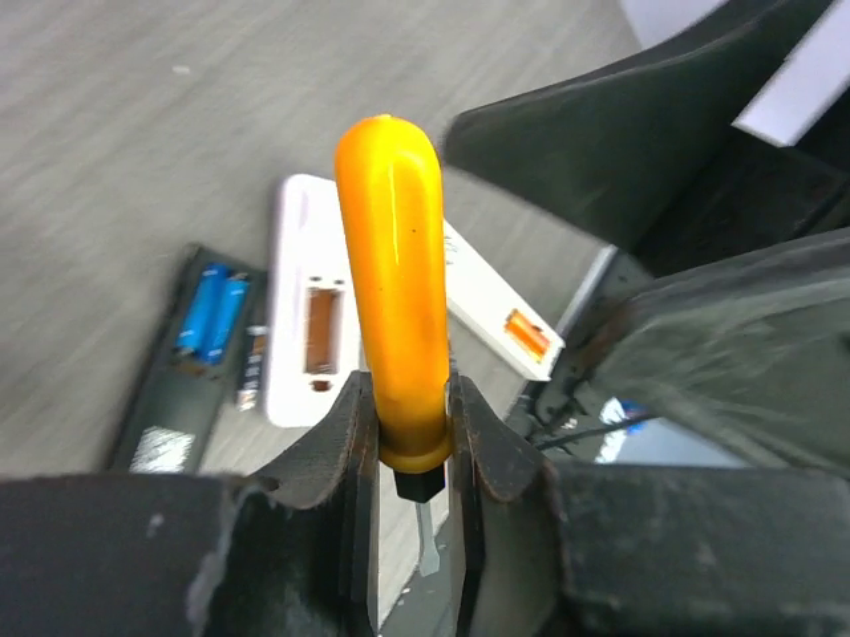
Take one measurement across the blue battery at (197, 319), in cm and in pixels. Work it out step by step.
Real size: about 4.5 cm
Endpoints: (185, 352), (219, 264)
Size in the image = sqrt((219 - 185)^2 + (352 - 264)^2) = 94 px
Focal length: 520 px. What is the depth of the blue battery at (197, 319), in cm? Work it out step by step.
Distance = focal length * real size / size in the image = 520 * 4.5 / 94 = 24.9 cm
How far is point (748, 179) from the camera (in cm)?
14.6
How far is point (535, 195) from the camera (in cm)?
14.9
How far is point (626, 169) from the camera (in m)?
0.151
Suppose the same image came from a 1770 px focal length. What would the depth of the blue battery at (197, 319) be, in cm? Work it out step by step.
Distance = focal length * real size / size in the image = 1770 * 4.5 / 94 = 84.7 cm
